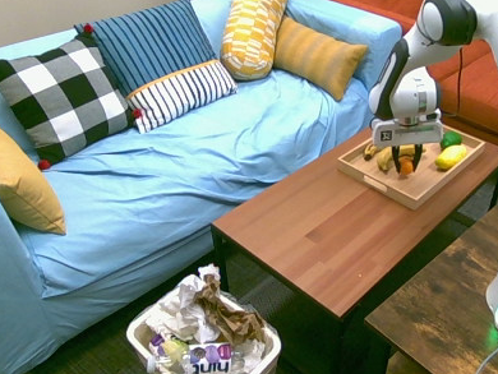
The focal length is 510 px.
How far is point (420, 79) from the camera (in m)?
1.266
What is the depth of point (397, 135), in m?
1.425
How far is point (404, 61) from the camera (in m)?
1.121
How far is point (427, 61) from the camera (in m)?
1.107
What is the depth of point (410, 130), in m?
1.422
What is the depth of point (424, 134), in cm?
142.6
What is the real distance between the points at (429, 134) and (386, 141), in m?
0.123
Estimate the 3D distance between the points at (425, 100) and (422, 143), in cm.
22.3
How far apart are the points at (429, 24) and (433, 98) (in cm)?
24.7
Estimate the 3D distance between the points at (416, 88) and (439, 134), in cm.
23.0
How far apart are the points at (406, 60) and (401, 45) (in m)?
0.038
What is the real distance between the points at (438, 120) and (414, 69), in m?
0.307
